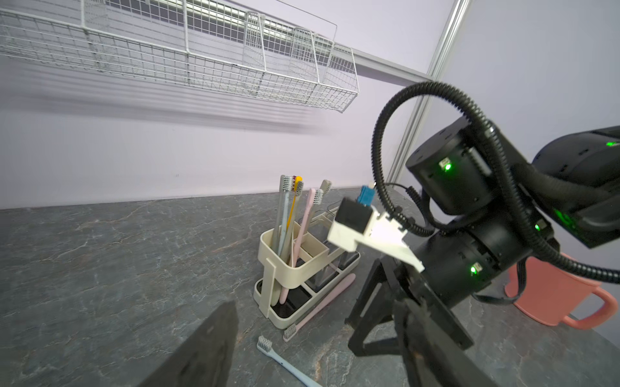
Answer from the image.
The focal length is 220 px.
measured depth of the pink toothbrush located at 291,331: 31.3cm
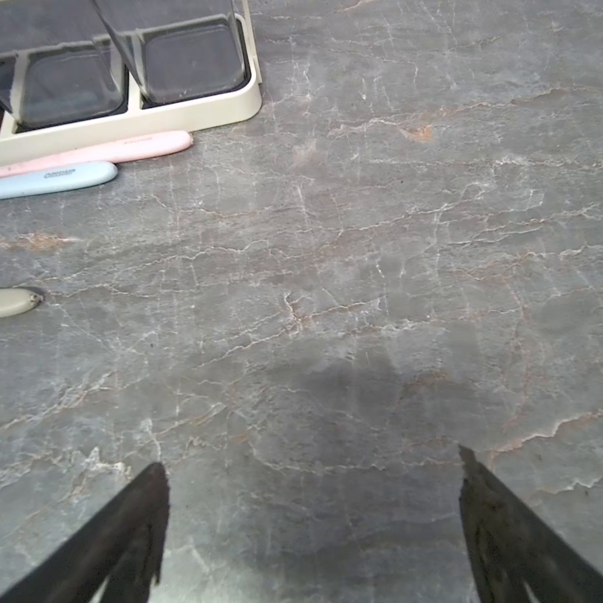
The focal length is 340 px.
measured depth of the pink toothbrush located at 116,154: 21.3cm
